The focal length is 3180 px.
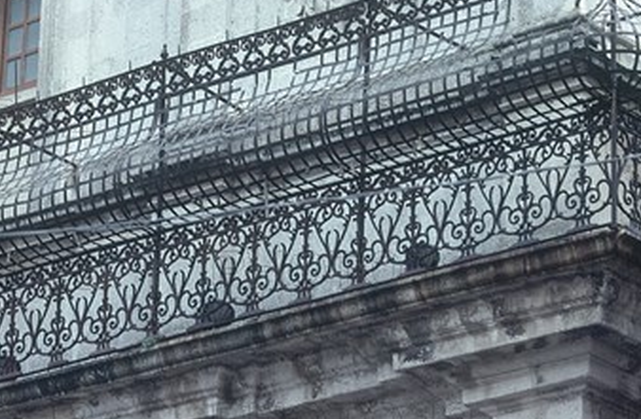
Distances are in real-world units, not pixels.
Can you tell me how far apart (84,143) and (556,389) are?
12.8ft

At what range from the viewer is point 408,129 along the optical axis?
1652cm

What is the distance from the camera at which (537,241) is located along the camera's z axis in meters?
15.7

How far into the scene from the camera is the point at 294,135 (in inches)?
666

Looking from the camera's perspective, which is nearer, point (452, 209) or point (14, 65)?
point (452, 209)

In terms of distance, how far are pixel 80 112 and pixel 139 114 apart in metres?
0.50

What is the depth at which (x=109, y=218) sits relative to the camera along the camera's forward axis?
1785 cm

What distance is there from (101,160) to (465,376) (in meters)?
2.93

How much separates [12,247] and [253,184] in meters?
1.71

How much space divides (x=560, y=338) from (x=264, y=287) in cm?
193

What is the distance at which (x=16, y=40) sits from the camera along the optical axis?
20337mm

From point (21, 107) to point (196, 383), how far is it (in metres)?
2.13

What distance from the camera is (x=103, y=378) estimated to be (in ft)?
56.7

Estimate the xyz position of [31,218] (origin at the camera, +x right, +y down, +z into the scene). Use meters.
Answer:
(-1.65, 0.05, 18.20)

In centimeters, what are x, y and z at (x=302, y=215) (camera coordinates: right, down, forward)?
(-10, 3, 1715)

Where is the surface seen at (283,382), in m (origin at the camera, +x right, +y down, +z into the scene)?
(-0.20, 0.92, 16.96)

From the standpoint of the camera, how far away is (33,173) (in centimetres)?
1873

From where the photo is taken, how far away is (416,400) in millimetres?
16649

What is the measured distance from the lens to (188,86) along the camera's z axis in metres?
18.0

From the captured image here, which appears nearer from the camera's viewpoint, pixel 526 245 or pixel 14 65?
pixel 526 245

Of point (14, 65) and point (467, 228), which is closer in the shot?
point (467, 228)
